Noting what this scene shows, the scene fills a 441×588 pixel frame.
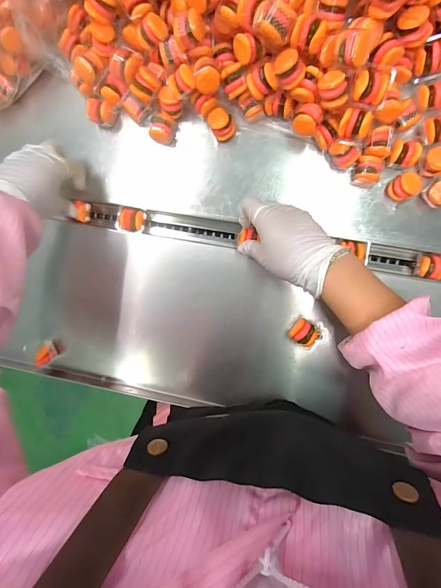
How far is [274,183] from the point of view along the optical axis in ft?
1.40

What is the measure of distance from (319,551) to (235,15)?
486mm

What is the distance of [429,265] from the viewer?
0.40 m

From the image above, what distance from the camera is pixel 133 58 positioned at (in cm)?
38.4

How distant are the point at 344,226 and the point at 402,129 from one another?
0.420 ft

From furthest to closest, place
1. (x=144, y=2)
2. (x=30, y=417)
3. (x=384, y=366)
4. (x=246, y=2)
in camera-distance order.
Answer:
(x=30, y=417), (x=144, y=2), (x=246, y=2), (x=384, y=366)

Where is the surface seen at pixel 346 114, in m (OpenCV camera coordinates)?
(0.140, -0.199, 0.355)

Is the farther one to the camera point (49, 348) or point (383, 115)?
point (49, 348)

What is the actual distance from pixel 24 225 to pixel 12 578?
0.946 ft

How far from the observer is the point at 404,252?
437 millimetres

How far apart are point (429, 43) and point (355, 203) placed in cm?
18.0

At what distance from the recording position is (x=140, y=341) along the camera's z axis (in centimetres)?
47.5

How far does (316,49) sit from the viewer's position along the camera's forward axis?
0.34 meters

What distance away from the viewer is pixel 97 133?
17.66 inches

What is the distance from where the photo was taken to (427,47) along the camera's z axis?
35.8 cm

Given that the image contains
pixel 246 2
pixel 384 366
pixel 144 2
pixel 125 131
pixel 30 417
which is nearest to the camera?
pixel 384 366

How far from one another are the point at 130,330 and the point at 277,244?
258 mm

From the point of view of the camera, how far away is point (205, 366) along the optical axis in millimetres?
478

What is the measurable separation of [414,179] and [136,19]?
0.38m

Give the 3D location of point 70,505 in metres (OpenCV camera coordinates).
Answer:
(-0.093, 0.131, 0.197)

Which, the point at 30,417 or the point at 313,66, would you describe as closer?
the point at 313,66

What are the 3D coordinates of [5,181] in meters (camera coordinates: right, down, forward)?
(-0.224, -0.117, 0.333)

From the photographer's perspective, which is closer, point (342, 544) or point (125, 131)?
point (342, 544)
